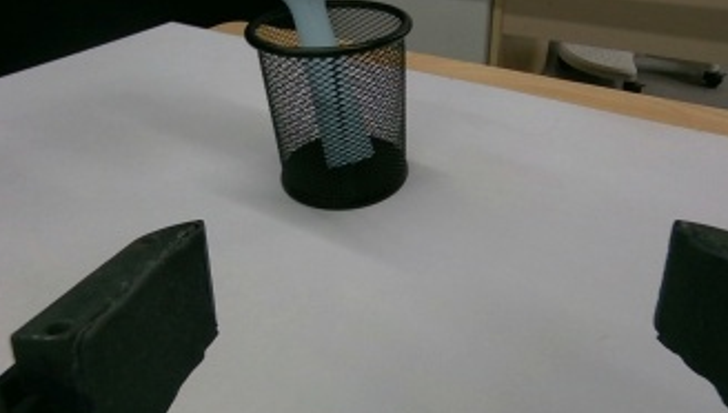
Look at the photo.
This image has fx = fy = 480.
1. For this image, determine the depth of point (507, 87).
46.5 centimetres.
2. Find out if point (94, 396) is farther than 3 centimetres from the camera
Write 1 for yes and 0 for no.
1
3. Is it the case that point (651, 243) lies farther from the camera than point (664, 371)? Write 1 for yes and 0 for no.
1
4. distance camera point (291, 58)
23.7 centimetres.
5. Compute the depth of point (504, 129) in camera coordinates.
35.7 centimetres.
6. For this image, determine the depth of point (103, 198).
31.7 centimetres.
